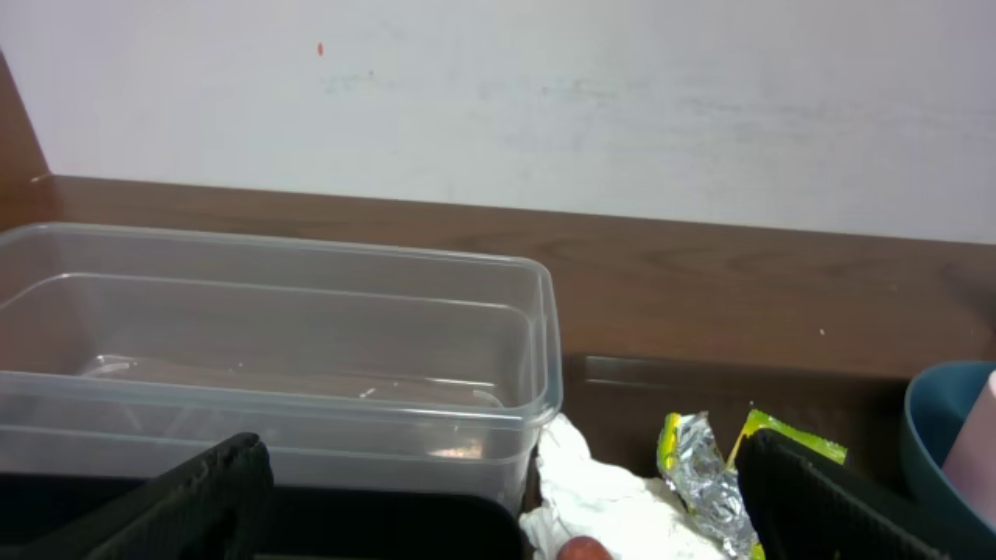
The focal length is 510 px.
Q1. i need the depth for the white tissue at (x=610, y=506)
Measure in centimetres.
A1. 25.7 cm.

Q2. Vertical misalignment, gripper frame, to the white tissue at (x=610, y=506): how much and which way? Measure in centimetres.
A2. 14.4 cm down.

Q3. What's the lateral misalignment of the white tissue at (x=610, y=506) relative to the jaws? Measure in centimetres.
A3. 5.6 cm to the right.

